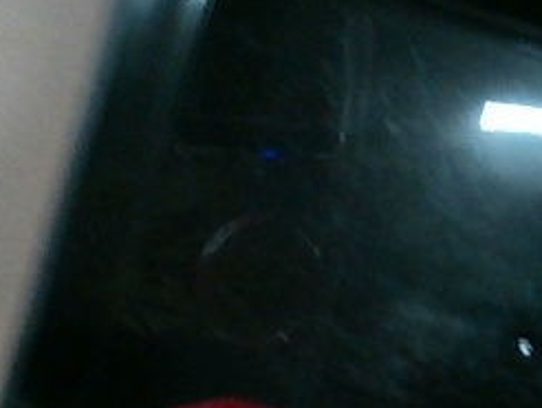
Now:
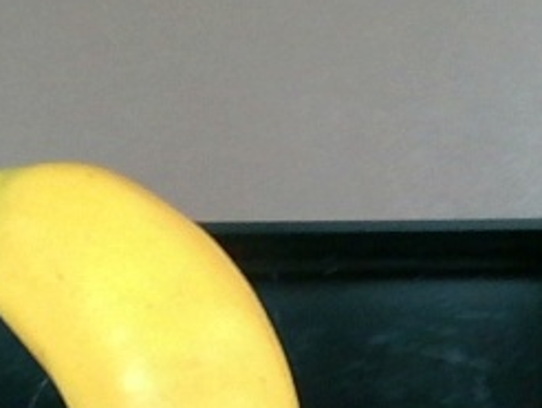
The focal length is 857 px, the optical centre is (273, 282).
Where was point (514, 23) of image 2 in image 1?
out of view
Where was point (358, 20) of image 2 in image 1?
out of view
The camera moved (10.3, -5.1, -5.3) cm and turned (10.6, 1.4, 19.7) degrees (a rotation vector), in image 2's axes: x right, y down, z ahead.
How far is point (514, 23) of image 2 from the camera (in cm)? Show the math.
Match in image 1: out of view, so can't triangulate
Depth ≈ 38.2 cm
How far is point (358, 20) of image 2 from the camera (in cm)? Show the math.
Match in image 1: out of view, so can't triangulate
Depth ≈ 37.7 cm
